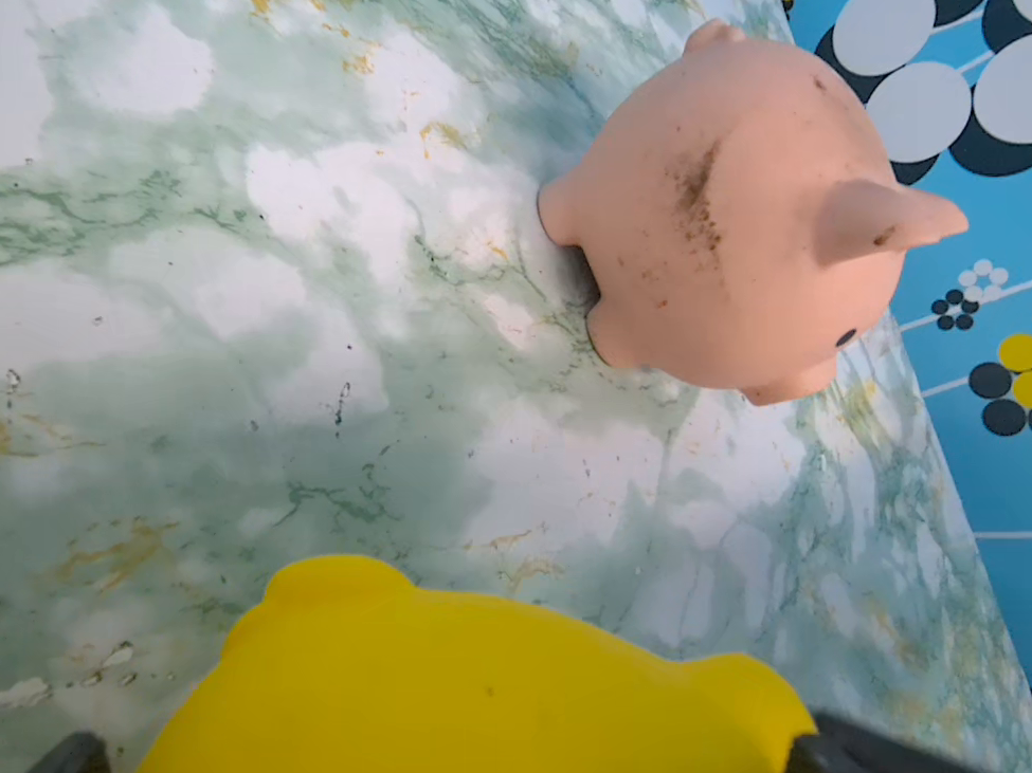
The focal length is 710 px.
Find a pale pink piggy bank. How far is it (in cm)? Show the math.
Position in the image: (745, 222)
Opposite edges: (612, 116), (850, 338)
Size in pixels = √((850 − 612)² + (338 − 116)²) = 325 px
Real size ≈ 10.4 cm
Distance from the camera = focal length × real size ÷ size in pixels = 710 × 10.4 ÷ 325 = 22.7 cm
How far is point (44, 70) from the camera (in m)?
0.15
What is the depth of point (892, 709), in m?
0.34
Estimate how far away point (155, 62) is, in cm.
17.2
